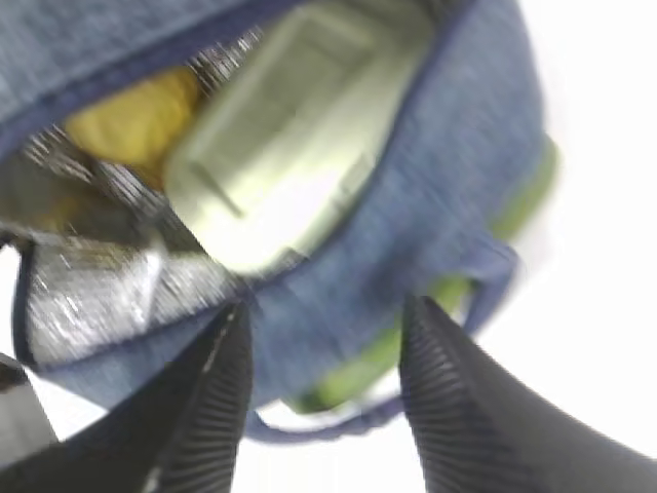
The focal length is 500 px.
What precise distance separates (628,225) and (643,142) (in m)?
0.04

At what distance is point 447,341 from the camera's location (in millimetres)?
95

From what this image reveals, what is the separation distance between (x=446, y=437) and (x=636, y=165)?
0.688 ft

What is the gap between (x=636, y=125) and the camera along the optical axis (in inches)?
9.61

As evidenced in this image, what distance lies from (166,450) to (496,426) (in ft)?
0.14

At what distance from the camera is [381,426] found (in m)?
0.26

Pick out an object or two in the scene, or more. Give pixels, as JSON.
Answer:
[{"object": "yellow pear", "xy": [133, 118]}, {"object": "lunch box", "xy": [297, 133]}]

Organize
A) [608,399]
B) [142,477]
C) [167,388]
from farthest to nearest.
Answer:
[608,399] → [167,388] → [142,477]

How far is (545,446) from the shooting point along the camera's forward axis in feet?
0.21

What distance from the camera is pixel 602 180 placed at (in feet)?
0.81

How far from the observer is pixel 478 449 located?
0.226 feet

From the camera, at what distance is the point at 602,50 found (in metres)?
0.26

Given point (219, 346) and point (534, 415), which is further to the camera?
point (219, 346)

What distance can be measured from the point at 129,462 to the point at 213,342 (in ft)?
0.11

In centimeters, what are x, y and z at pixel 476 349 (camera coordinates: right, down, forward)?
(2.7, 2.3, 9.3)

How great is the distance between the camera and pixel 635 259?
0.23 metres

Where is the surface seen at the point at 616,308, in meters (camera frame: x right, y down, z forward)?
(0.132, 0.037, 0.235)

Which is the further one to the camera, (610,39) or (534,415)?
(610,39)
